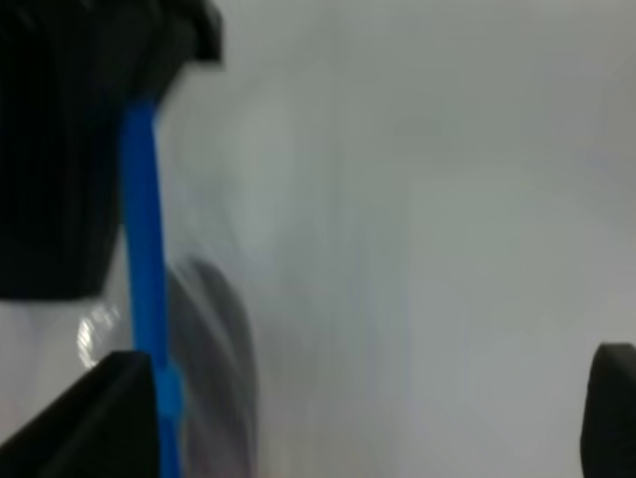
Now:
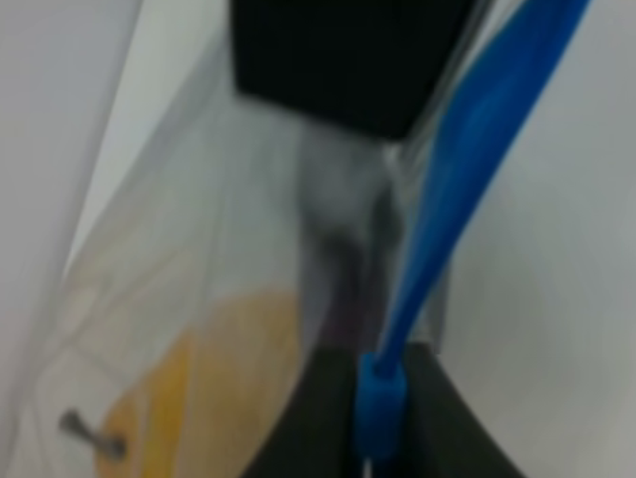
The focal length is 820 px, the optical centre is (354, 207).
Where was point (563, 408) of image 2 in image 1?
[313, 454]
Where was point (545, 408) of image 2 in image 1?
[305, 459]
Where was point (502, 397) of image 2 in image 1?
[283, 464]
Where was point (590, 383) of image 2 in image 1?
[321, 431]
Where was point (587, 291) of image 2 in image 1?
[305, 373]
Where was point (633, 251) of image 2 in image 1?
[319, 339]
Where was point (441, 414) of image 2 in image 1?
on the gripper
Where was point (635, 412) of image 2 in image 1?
[346, 438]
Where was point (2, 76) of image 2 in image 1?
out of view
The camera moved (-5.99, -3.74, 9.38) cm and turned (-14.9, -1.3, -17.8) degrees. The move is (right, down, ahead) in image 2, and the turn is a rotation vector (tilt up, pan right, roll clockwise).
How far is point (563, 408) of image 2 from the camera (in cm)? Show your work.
In image 1: (313, 454)
Lens distortion: small
Without the rotation = (313, 454) rotated by (14.9, 1.3, 17.8) degrees = (294, 216)
Parallax in x = 294 - 563 = -269 px
Pixels from centre = 294 - 354 = -60 px
Depth = (focal length * move right - pixels from centre * move ahead) / parallax = (820 * (-5.99) - (-60) * 9.38) / (-269) = (-4911.8 - (-562.8)) / (-269) = -4349 / (-269) = 16.2 cm
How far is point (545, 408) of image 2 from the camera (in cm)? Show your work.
In image 1: (305, 459)
Lens distortion: small
Without the rotation = (305, 459) rotated by (14.9, 1.3, 17.8) degrees = (286, 219)
Parallax in x = 286 - 545 = -259 px
Pixels from centre = 286 - 354 = -68 px
Depth = (focal length * move right - pixels from centre * move ahead) / parallax = (820 * (-5.99) - (-68) * 9.38) / (-259) = (-4911.8 - (-637.84)) / (-259) = -4273.96 / (-259) = 16.5 cm
